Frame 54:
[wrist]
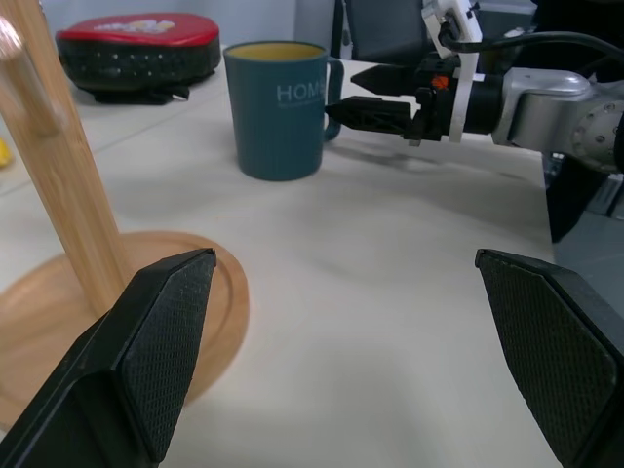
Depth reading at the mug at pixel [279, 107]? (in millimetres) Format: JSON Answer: {"answer_mm": 283}
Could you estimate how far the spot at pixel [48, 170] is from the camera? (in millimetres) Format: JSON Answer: {"answer_mm": 136}
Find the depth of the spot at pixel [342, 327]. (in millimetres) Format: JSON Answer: {"answer_mm": 205}
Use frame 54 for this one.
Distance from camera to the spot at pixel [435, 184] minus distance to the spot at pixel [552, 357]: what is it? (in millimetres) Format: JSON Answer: {"answer_mm": 255}
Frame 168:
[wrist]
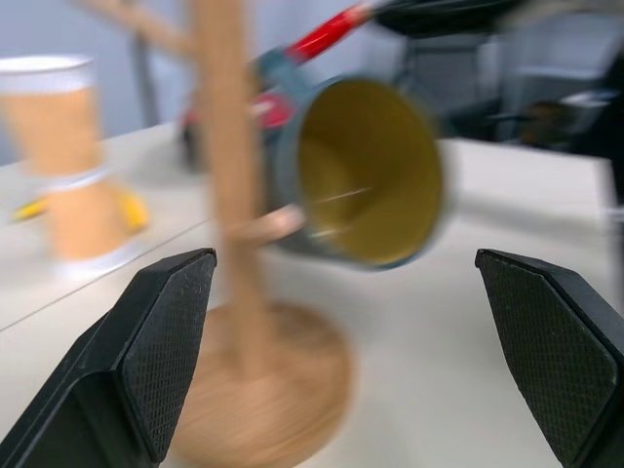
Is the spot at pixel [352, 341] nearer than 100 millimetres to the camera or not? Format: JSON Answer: {"answer": false}
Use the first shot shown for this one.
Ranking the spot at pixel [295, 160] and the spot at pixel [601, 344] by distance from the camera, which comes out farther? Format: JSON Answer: {"answer": "spot at pixel [295, 160]"}
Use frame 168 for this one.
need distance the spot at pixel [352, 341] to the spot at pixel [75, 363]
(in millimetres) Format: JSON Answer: {"answer_mm": 235}
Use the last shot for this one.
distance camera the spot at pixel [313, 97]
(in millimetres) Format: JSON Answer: {"answer_mm": 167}
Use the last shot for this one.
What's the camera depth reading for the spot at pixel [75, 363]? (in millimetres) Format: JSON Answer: {"answer_mm": 57}
